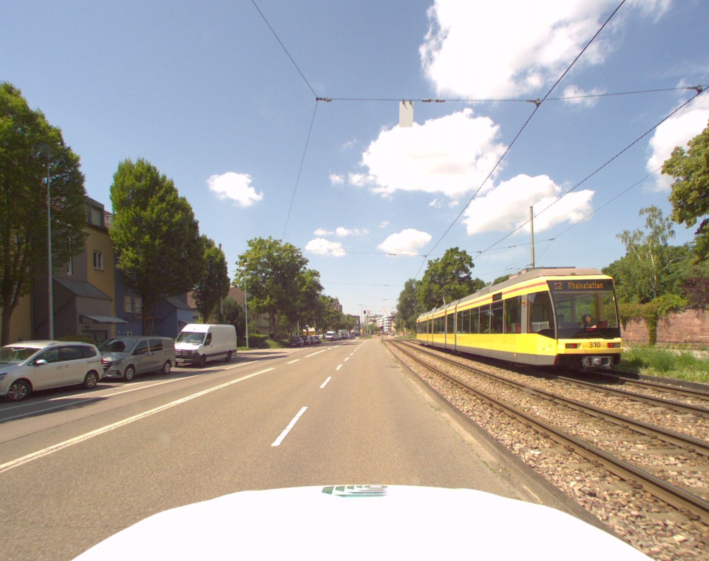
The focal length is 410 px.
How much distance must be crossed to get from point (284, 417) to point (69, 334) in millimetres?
20163

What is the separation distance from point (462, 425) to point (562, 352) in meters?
6.28

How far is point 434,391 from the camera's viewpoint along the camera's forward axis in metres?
9.64

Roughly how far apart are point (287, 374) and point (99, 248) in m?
20.3

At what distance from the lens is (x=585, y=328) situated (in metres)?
13.7

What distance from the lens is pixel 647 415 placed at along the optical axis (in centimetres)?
700

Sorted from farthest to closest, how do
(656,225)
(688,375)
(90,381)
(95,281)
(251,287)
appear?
(251,287) > (656,225) > (95,281) > (90,381) > (688,375)

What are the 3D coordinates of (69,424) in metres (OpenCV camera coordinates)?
(-5.13, 2.56, 6.98)

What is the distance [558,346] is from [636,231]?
147 feet

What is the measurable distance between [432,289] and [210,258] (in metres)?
45.9

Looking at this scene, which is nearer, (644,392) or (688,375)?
(644,392)

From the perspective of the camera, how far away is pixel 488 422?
6.55m

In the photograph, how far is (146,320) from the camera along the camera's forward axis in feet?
94.0

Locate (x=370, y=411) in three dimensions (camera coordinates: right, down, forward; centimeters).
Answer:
(31, 256, 780)

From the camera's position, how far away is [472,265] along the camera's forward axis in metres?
75.5

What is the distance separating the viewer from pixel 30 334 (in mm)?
21593

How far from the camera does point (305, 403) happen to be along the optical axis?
888 centimetres

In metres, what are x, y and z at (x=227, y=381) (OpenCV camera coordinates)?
(-4.34, 3.39, 13.43)

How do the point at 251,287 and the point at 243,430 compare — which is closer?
the point at 243,430

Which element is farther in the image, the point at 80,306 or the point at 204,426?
the point at 80,306

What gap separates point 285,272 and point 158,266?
28.0 metres

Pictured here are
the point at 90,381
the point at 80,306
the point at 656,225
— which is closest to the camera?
the point at 90,381

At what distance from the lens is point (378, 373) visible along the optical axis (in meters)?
15.8
